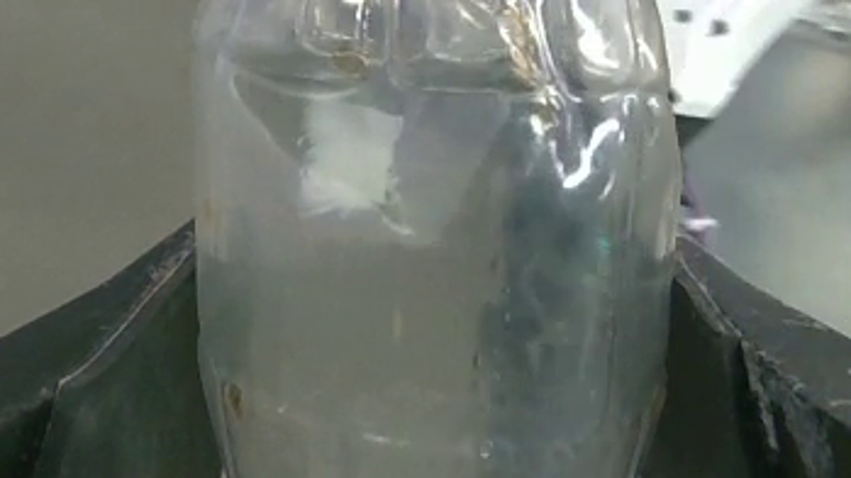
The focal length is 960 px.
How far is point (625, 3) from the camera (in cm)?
9.9
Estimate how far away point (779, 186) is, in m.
0.690
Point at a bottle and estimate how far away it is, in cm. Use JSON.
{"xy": [442, 174], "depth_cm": 9.0}
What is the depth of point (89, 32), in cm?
59.8
